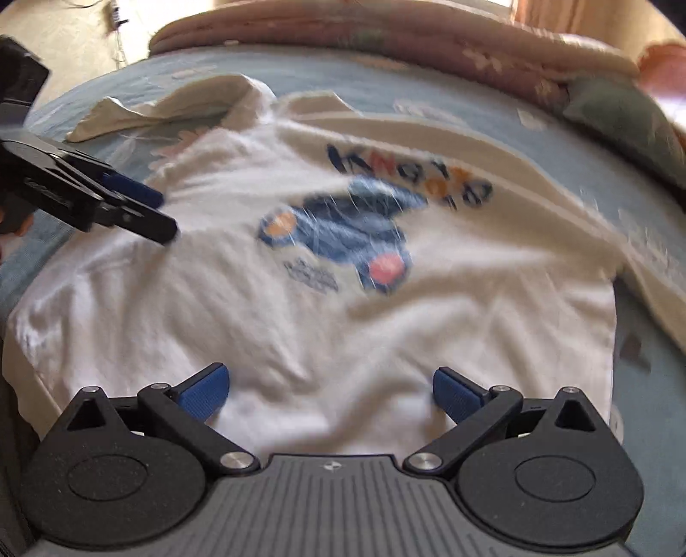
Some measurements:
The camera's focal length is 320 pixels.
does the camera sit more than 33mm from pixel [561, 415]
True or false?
true
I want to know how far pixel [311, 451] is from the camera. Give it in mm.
131mm
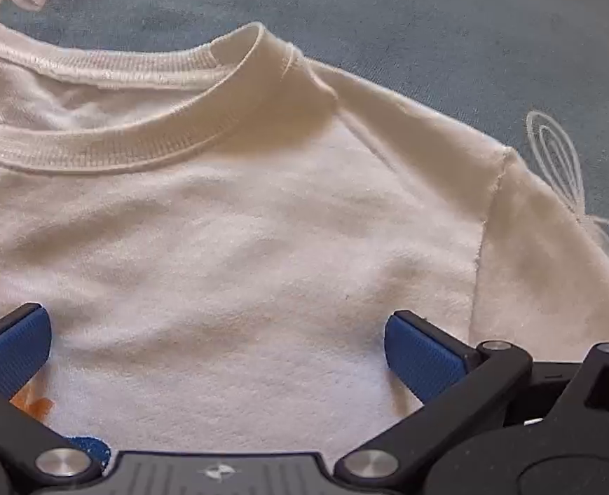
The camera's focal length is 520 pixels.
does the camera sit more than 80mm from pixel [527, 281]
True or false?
true
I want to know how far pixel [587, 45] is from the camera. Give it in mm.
268mm
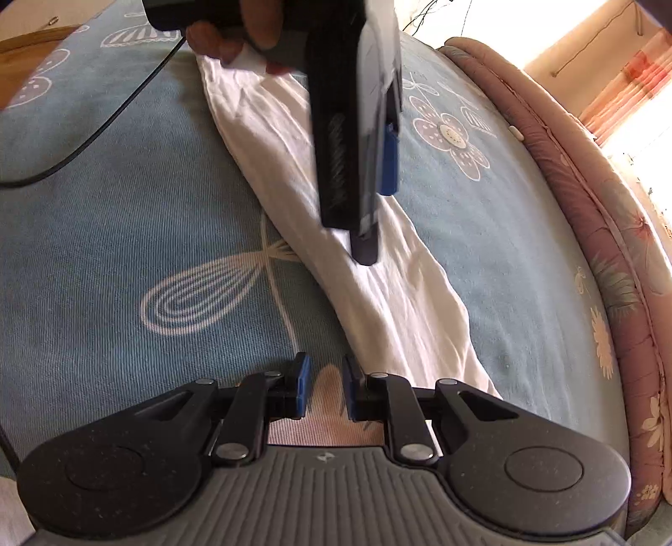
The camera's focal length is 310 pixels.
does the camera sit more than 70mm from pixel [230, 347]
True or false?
true
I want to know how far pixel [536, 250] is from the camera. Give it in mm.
386mm
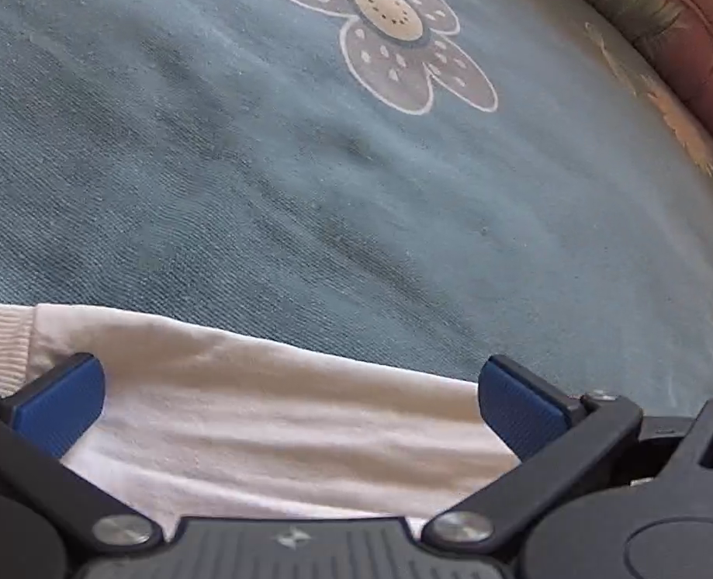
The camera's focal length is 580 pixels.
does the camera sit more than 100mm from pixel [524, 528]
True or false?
false
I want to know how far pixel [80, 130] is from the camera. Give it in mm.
175mm
